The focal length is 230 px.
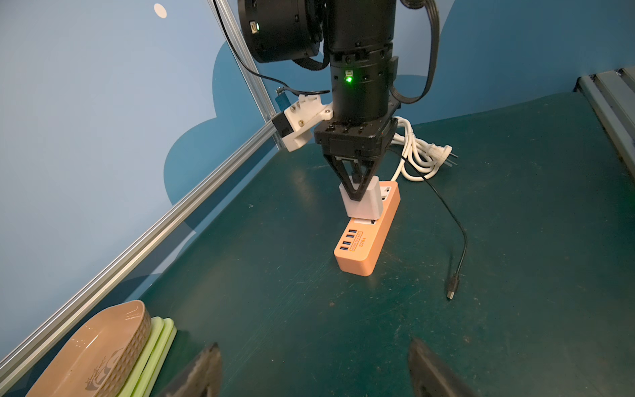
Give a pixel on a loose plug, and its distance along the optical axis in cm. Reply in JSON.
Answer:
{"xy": [452, 289], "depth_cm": 23.7}

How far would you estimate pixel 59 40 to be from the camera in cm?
37.6

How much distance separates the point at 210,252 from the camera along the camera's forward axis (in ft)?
1.487

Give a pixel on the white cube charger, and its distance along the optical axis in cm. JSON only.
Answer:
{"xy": [366, 206], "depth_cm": 30.7}

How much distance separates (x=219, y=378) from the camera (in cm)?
8.6

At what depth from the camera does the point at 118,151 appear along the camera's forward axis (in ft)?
1.432

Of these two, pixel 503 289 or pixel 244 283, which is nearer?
pixel 503 289

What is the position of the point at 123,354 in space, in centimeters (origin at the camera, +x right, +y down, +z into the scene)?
(-23.0, 17.2, 25.1)

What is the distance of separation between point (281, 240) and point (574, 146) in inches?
17.63

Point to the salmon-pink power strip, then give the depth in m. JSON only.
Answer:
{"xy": [361, 252], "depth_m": 0.282}

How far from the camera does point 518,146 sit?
360mm

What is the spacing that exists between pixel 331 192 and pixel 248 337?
0.270 meters

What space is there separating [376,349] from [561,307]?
0.167 metres

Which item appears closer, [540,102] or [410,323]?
[410,323]

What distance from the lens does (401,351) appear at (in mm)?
213

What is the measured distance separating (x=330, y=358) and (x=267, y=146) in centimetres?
59.4

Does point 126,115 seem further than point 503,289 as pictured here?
Yes

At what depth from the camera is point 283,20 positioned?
18.2cm

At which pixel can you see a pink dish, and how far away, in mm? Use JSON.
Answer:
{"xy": [99, 346], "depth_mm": 305}

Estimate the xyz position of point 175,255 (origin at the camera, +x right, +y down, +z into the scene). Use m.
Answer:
(-0.327, 0.124, 0.505)

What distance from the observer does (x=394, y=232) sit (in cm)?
32.3
